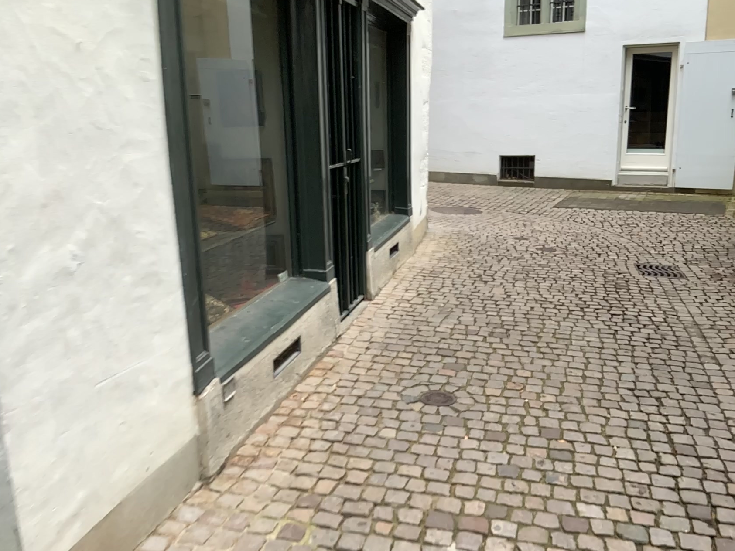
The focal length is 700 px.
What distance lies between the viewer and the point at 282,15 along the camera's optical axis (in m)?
3.90

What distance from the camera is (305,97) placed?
13.3 feet

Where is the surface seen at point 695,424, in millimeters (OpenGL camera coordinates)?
(1542, -701, -3274)

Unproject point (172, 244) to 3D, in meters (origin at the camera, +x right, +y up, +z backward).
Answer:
(-0.71, 0.11, -2.53)

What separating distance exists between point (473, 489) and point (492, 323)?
7.30ft

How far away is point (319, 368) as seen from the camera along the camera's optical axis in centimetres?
398

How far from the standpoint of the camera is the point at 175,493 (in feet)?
8.40

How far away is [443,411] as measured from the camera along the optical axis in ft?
11.2

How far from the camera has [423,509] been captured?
8.41 feet

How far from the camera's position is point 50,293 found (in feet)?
6.21

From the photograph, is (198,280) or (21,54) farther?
(198,280)

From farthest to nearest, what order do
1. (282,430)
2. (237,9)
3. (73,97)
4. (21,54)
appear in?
1. (237,9)
2. (282,430)
3. (73,97)
4. (21,54)

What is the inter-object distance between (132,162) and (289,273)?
1.99 metres

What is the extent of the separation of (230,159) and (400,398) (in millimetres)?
1717

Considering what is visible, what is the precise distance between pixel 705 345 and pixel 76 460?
3.76m

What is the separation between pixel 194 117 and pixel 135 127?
1.81 meters

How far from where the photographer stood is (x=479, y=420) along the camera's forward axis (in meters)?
3.30

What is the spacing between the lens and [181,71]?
2.59 meters

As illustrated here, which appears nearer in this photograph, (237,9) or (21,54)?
(21,54)

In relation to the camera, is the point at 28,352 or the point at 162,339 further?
the point at 162,339

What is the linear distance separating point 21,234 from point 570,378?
2.94 m

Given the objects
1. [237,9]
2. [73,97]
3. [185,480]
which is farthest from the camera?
[237,9]

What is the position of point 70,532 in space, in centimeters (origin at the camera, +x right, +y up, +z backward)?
(-86, -74, -201)
